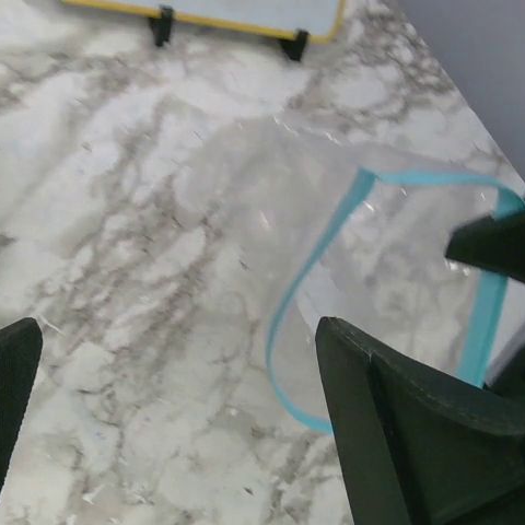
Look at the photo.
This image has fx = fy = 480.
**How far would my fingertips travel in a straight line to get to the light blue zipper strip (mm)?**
189 mm

